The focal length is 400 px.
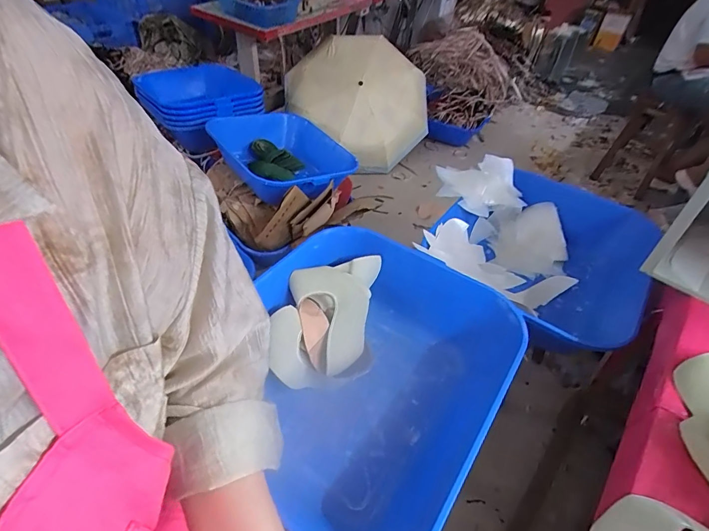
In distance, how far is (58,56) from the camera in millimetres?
168

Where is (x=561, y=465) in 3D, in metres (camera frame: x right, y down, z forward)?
(0.671, 0.648, 1.301)

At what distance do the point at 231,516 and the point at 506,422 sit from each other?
1.37m

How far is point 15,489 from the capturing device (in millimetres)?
169

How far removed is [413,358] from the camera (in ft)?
3.11

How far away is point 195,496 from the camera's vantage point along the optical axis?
0.27m

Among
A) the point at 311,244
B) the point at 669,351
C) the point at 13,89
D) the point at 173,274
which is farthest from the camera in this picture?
the point at 311,244

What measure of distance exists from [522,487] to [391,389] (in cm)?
70.4

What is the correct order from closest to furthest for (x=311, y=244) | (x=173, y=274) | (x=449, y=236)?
(x=173, y=274)
(x=311, y=244)
(x=449, y=236)

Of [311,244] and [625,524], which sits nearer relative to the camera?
[625,524]

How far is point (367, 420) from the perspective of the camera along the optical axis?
0.81m

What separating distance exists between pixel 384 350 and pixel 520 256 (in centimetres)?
61.6

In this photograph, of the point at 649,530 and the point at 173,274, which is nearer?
the point at 173,274

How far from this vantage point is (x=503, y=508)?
3.908 feet

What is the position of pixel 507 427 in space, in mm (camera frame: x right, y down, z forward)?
(536, 569, 1404)

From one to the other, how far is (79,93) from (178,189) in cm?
6.5

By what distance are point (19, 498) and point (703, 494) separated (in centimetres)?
70.3

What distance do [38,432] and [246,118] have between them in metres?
2.30

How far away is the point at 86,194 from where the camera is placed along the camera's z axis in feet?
0.59

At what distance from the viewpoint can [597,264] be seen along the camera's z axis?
117.4 cm

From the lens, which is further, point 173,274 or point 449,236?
point 449,236

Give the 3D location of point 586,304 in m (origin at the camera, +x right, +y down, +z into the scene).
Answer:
(0.652, 0.110, 1.126)

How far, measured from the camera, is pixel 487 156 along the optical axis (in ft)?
4.25
